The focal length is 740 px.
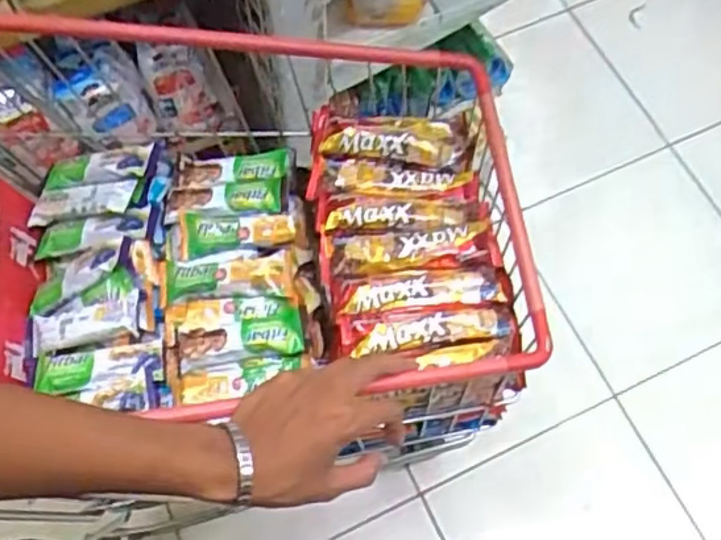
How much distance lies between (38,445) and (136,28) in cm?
39.5

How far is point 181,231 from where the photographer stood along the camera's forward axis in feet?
2.561

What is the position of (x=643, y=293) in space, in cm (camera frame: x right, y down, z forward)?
(55.6, 4.5, 146.5)

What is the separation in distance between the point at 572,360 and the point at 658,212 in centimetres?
40.7

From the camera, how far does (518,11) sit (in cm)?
162.2

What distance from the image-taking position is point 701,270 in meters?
1.486

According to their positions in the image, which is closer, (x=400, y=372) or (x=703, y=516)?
(x=400, y=372)

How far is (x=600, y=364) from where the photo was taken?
4.538 feet

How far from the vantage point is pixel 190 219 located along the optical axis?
77.0 cm

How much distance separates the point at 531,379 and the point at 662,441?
0.857 feet

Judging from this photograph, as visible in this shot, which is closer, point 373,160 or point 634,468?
point 373,160

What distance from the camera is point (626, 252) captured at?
1.495 m

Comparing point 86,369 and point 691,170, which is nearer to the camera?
point 86,369

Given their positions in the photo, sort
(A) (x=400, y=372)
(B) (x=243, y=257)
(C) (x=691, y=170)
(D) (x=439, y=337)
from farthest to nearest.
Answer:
(C) (x=691, y=170)
(B) (x=243, y=257)
(D) (x=439, y=337)
(A) (x=400, y=372)

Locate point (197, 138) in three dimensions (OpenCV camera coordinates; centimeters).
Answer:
(-23.7, -19.1, 108.0)

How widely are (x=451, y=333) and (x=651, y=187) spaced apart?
1.064 meters

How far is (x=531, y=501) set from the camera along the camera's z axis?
4.567ft

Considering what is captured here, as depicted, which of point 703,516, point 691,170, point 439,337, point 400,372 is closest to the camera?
point 400,372

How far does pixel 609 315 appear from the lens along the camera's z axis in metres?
1.444

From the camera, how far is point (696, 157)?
1.571 metres

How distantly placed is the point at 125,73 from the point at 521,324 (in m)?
0.668

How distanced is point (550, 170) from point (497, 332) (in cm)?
92.5

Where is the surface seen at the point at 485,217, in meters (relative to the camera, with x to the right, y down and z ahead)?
(0.120, -0.050, 0.716)
